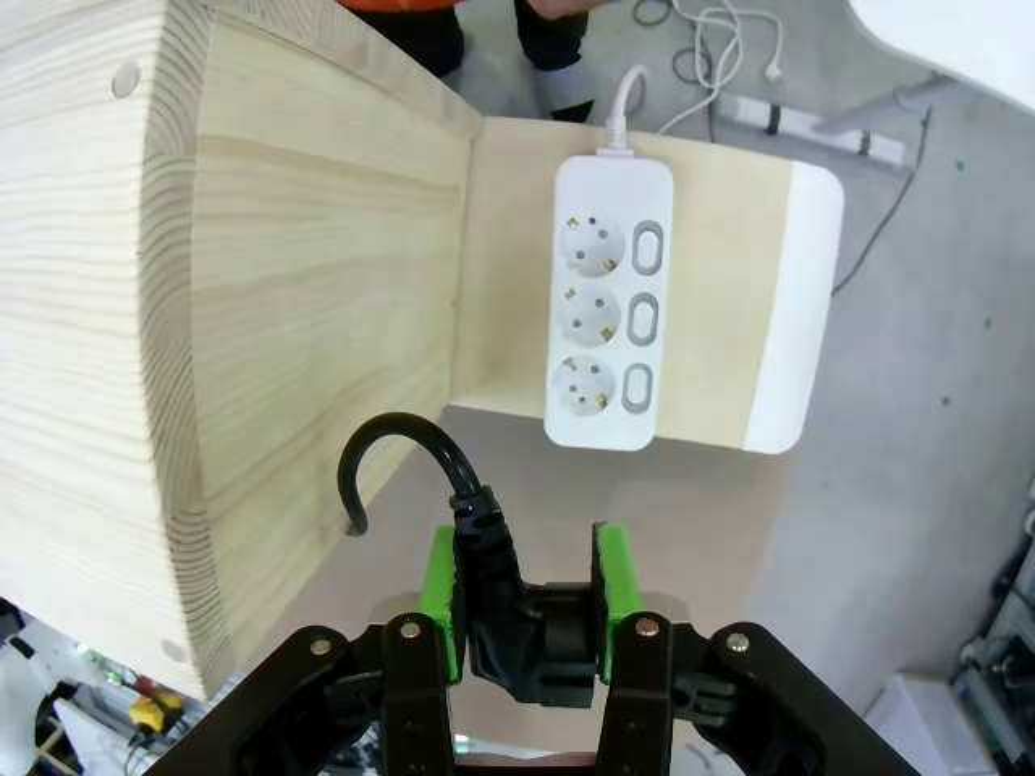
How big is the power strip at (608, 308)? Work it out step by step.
Physical size: about 17.7 cm
Endpoints: (603, 449), (615, 155)
Size in pixels = sqrt((615 - 603)^2 + (449 - 155)^2) = 294 px
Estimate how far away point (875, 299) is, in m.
1.230
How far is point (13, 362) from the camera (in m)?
0.113
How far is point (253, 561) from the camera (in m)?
0.163
